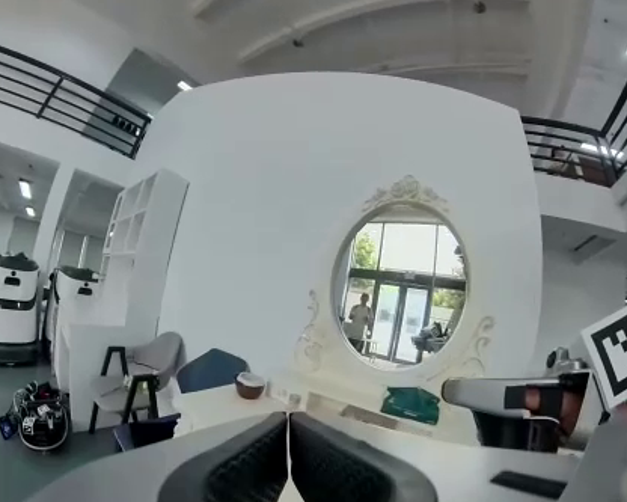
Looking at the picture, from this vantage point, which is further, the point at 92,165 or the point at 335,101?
the point at 92,165

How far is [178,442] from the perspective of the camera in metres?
0.055

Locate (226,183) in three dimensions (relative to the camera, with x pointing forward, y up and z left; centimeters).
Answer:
(137.3, 44.0, 52.6)

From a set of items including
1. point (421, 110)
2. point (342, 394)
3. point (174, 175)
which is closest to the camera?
point (342, 394)

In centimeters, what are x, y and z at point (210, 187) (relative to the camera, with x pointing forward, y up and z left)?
(145.5, 44.9, 67.8)

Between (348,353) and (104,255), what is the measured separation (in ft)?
7.513

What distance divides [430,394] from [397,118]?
104.4 centimetres

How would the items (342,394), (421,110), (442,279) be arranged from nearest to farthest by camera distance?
(342,394) < (442,279) < (421,110)

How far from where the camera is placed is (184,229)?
146.4 centimetres

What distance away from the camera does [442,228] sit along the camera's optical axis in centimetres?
74.8

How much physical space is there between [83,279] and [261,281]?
2187 millimetres

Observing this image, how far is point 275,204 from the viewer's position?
3.656 feet

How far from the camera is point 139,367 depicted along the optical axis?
1066mm

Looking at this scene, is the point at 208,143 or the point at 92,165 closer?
the point at 208,143

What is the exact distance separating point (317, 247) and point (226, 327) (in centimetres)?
59.4

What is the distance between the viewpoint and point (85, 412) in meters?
0.745

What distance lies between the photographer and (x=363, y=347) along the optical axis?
72.9 cm

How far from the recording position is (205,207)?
1.412 m

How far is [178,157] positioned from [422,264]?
218.8 cm

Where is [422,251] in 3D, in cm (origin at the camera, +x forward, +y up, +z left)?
(76.3, 0.9, -37.3)

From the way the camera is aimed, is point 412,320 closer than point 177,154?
Yes

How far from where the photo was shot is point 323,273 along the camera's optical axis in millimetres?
849

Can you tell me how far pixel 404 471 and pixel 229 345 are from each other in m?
1.099
